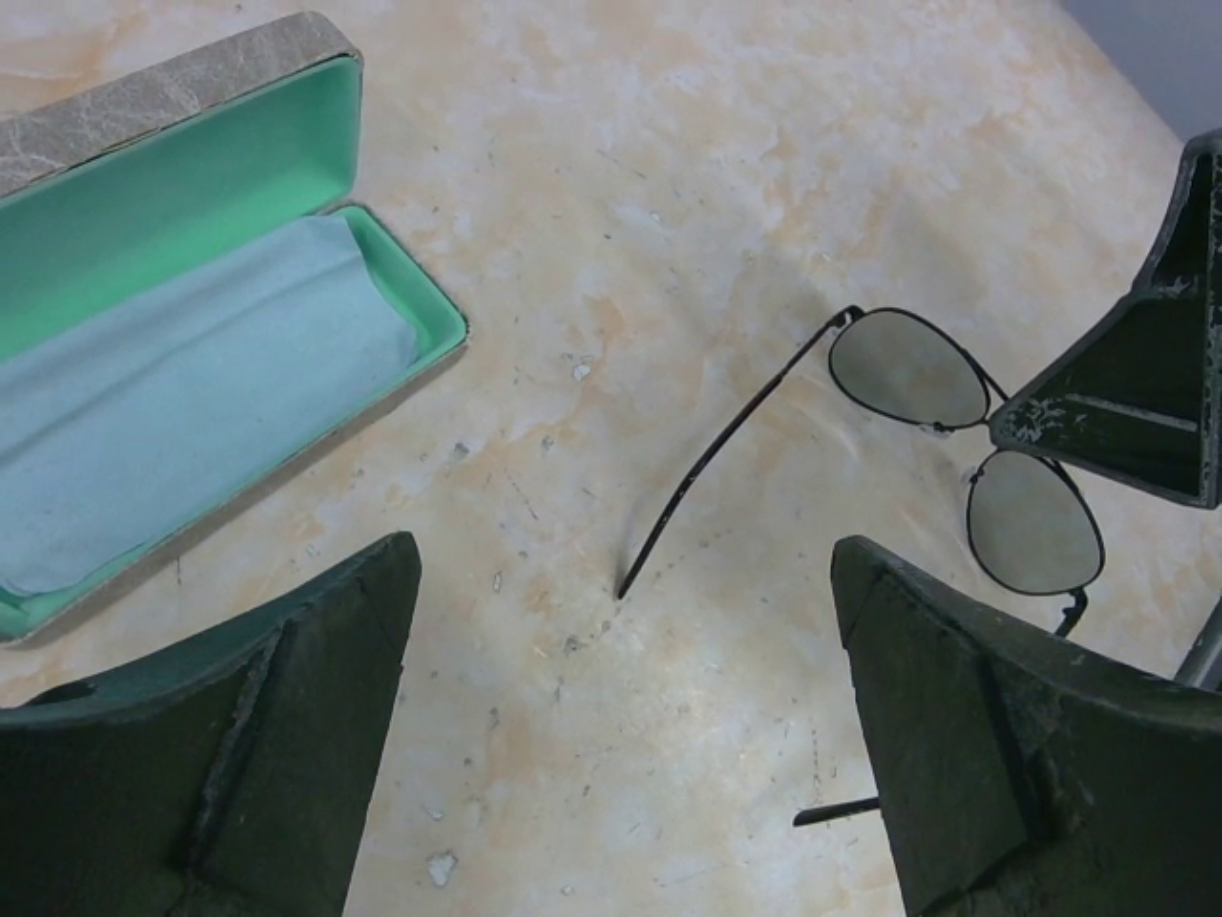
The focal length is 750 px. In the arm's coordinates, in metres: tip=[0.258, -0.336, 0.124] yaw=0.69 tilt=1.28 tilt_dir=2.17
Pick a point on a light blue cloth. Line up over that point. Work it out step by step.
Light blue cloth: pixel (138, 419)
Going straight down, the gripper lands at: (531, 641)
Gap right in the picture ≈ -0.123 m
Gap up in the picture ≈ 0.056 m
Picture right, in the arm's axes = (cos(yaw), sin(yaw)) = (cos(0.69), sin(0.69)) = (0.771, 0.637)
Picture up, in the arm's axes = (-sin(yaw), cos(yaw)) = (-0.637, 0.771)
Move = gap right × picture right + gap up × picture up = -0.123 × (0.771, 0.637) + 0.056 × (-0.637, 0.771) = (-0.131, -0.035) m
New position = tip + move = (0.258, -0.336) + (-0.131, -0.035) = (0.127, -0.371) m
Length of the move = √((-0.131)² + (-0.035)²) = 0.136 m
Lined up before the move (within 0.02 m)? 0.136 ≥ 0.02, so no
